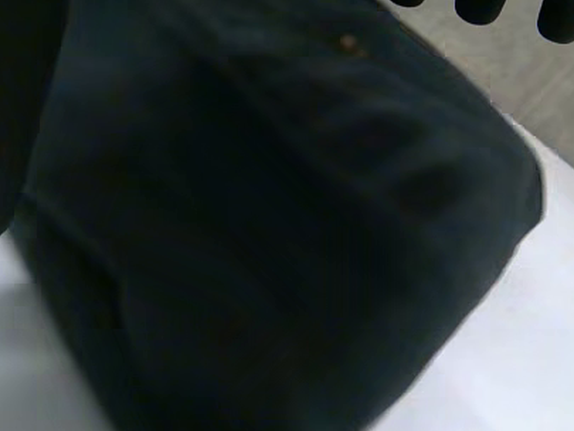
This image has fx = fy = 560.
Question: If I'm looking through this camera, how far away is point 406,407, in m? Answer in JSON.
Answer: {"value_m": 0.180}

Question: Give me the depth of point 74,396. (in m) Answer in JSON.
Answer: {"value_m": 0.139}

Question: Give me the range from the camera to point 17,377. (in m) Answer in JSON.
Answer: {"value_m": 0.137}

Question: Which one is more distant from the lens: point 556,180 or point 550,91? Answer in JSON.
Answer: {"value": "point 550,91"}

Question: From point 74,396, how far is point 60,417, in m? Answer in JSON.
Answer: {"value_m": 0.007}

